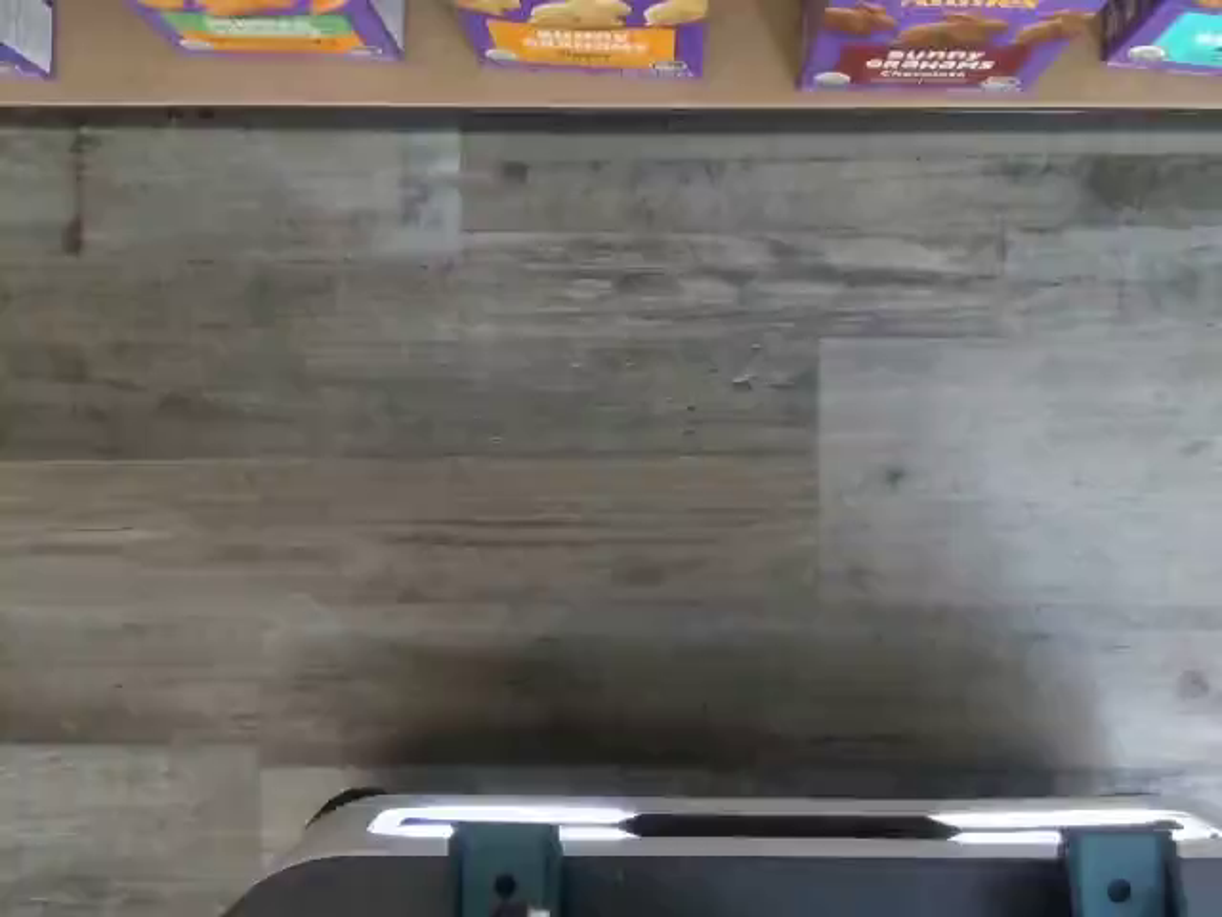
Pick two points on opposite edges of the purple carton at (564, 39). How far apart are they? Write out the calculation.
Physical size: about 13.6 cm
Edges: (470, 39), (703, 39)
Size in the image = 703 - 470 = 233 px
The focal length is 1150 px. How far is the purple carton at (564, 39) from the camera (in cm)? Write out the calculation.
Depth = focal length * physical size / size in the image = 1150 * 13.6 / 233 = 67.1 cm
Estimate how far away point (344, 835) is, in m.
0.50
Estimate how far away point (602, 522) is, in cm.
79.4
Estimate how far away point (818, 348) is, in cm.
78.9
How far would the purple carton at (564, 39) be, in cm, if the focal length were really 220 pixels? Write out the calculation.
Depth = focal length * physical size / size in the image = 220 * 13.6 / 233 = 12.8 cm
